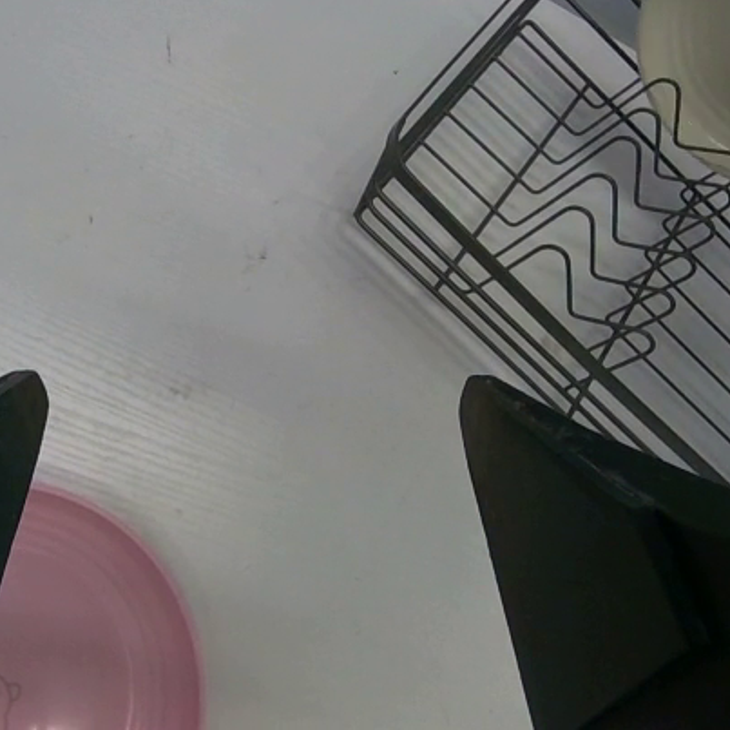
1. Is the pixel column number of the pink plate at 96,640 lower than that of the image's centre column?
yes
2. In normalised coordinates running from -1 at the right edge to +1 at the left edge, is the pink plate at 96,640's horizontal coordinate positive or negative?
positive
